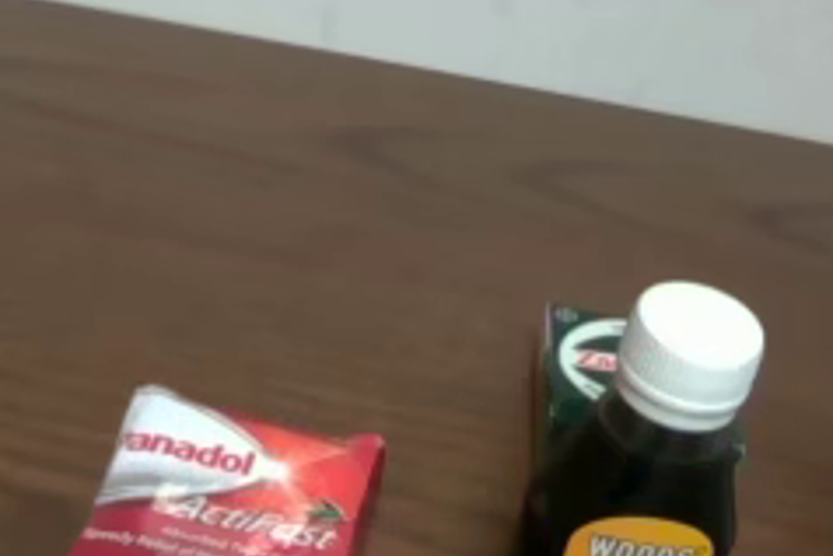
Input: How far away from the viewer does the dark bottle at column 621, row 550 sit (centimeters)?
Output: Depth: 26.6 centimeters.
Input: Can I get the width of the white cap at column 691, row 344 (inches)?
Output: About 1.1 inches across.
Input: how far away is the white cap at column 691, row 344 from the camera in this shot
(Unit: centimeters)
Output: About 24.5 centimeters.
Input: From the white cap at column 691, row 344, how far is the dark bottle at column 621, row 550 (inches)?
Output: Close to 2.2 inches.
